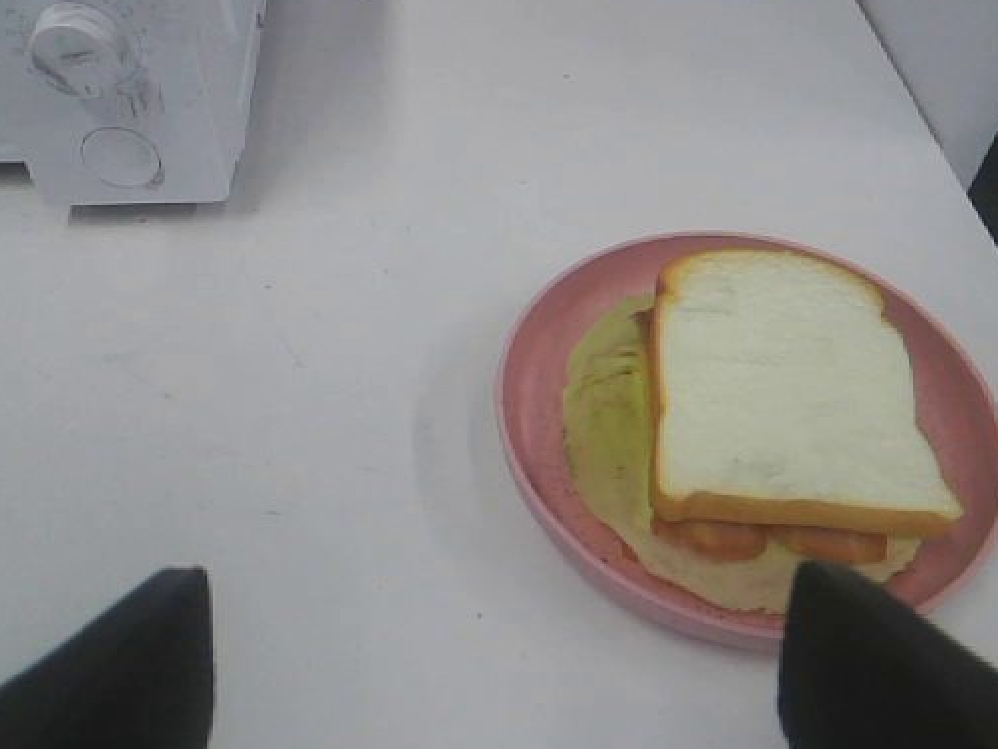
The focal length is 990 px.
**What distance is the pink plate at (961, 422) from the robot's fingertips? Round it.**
Around 36 centimeters.

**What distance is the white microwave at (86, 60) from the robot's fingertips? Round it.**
Around 39 centimeters.

